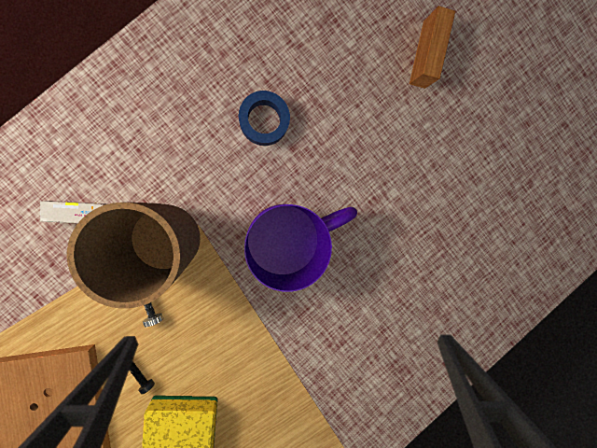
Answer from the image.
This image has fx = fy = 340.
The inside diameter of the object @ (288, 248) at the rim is 75 millimetres.
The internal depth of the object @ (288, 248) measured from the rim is 61 millimetres.
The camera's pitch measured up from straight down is 8 degrees.
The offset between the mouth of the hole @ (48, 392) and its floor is 3 millimetres.
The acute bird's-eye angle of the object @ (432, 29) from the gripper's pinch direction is 78 degrees.
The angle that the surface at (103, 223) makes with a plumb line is 1 degree.
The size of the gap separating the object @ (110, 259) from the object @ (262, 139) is 95 millimetres.
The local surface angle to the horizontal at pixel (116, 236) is 88 degrees.
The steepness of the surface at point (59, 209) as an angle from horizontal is 0 degrees.
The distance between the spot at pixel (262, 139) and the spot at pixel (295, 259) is 127 millimetres.
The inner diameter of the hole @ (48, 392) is 9 millimetres.
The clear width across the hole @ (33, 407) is 7 millimetres.
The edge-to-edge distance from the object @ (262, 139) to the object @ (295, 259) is 61 millimetres.
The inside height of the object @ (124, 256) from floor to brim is 102 millimetres.
